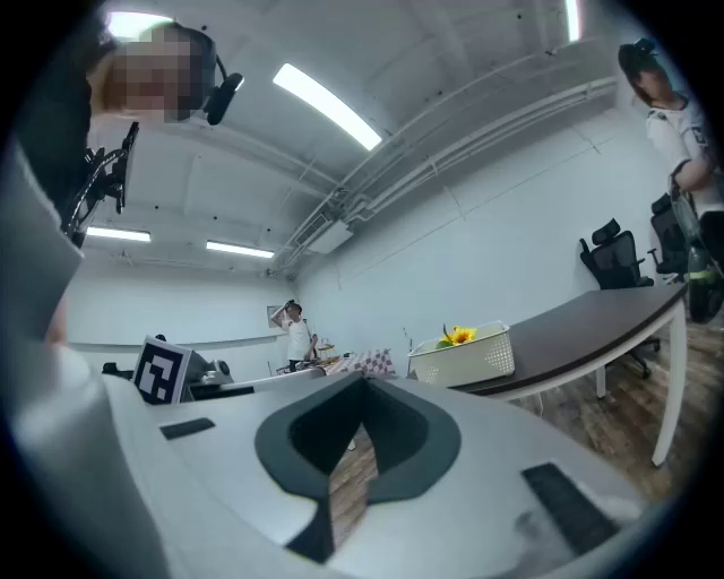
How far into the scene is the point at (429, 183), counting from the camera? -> Around 2.286m.
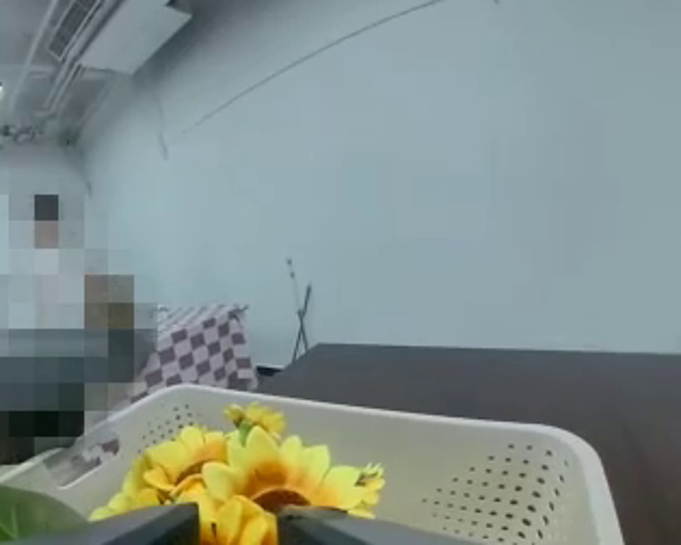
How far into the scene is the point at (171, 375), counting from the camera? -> Around 1.158m.
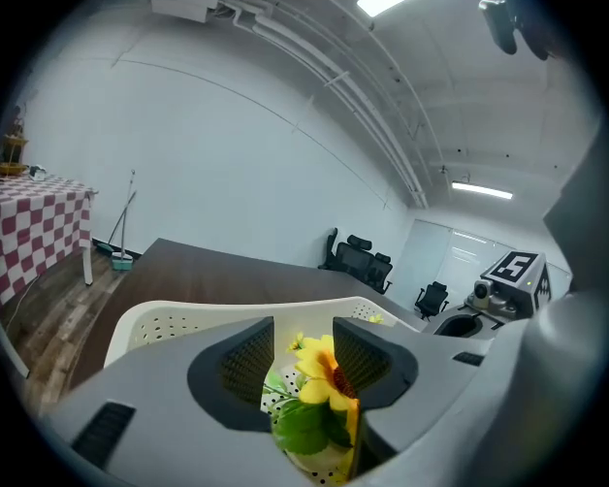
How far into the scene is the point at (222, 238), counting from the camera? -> Around 1.502m.
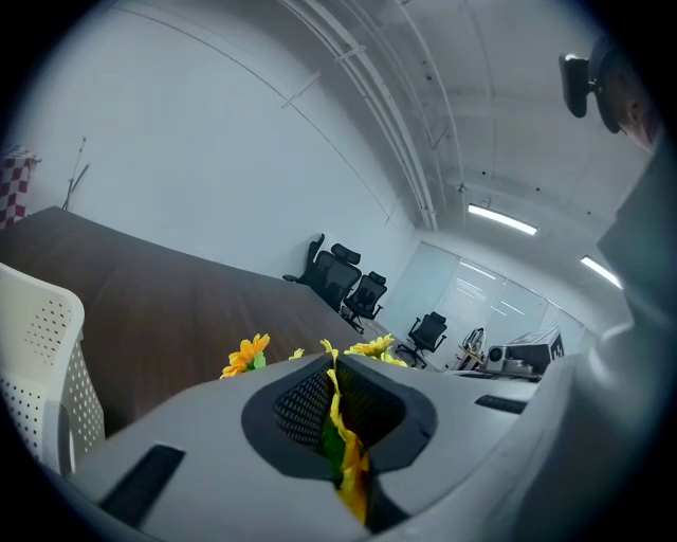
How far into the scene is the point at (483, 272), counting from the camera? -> Around 2.545m.
